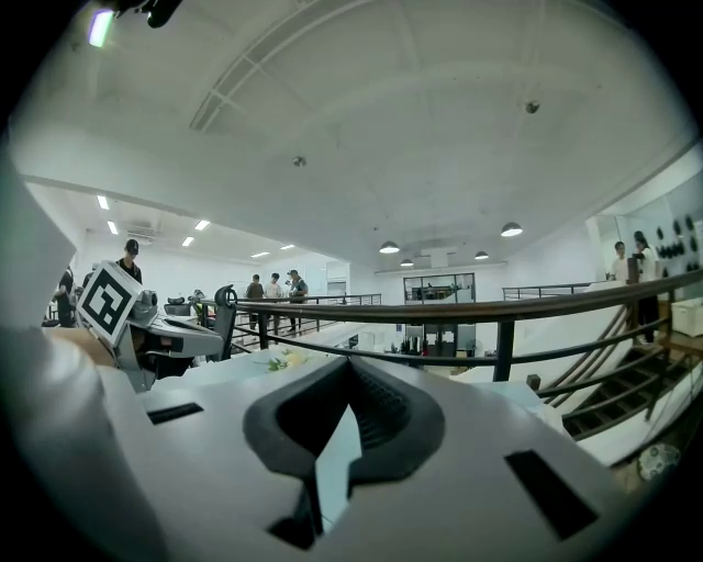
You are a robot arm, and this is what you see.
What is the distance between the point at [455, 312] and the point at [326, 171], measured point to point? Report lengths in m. 3.019 m
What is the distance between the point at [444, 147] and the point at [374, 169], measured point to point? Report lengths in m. 1.351 m
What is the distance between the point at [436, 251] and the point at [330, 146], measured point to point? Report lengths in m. 5.036 m
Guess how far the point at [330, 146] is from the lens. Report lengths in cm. 218.4 cm
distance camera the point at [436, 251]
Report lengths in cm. 568.9 cm
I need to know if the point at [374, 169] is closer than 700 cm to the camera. yes
